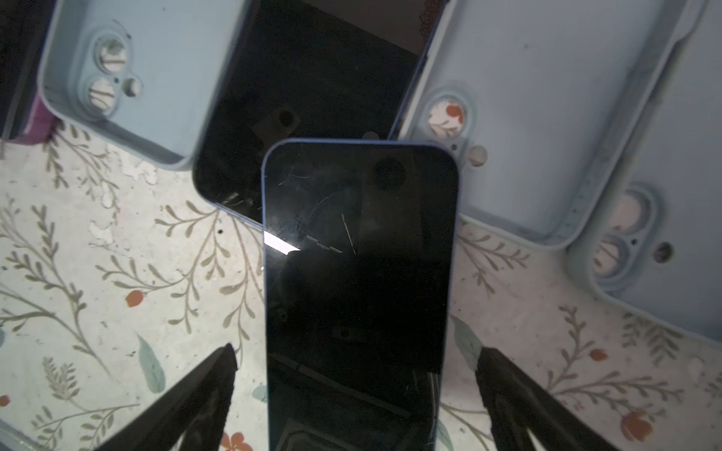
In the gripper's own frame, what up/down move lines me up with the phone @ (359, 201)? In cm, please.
5.4 up
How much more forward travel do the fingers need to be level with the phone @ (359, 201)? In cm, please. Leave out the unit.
2.0
